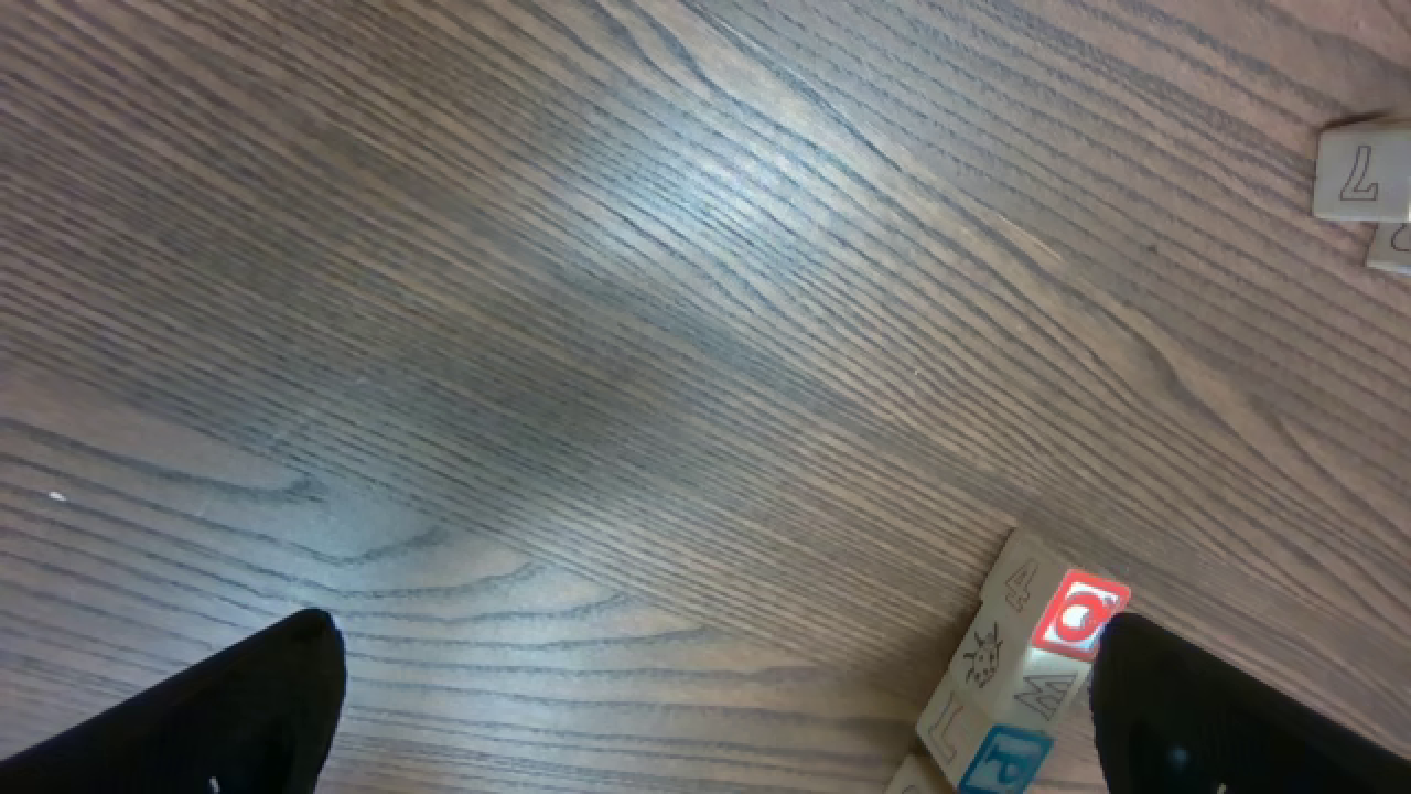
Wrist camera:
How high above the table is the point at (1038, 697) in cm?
about 3.0cm
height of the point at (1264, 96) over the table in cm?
about 0.0cm
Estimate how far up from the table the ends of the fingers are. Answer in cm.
about 12.7cm
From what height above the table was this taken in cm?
about 20.7cm
